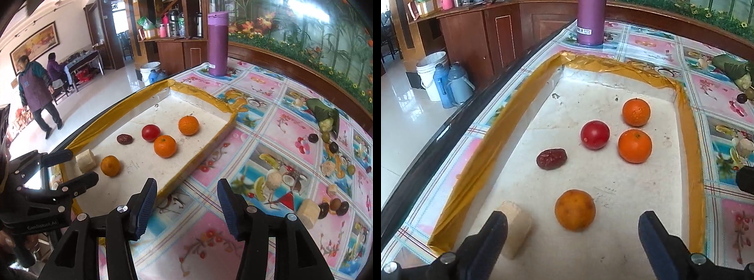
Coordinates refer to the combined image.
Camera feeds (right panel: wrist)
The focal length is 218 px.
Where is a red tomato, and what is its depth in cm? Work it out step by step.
Location: (595, 134)
Endpoints: (588, 148), (601, 121)
Span in the image = √((601 - 588)² + (148 - 121)²) = 30 px
True span ≈ 3.2 cm
Depth = focal length · true span / span in the image = 218 · 3.2 / 30 = 23.3 cm
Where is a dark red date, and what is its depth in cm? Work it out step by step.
Location: (551, 158)
Endpoints: (536, 162), (567, 156)
Span in the image = √((567 - 536)² + (162 - 156)²) = 32 px
True span ≈ 3.0 cm
Depth = focal length · true span / span in the image = 218 · 3.0 / 32 = 20.4 cm
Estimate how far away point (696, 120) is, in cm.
27.6
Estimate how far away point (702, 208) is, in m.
0.15
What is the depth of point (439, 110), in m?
1.52
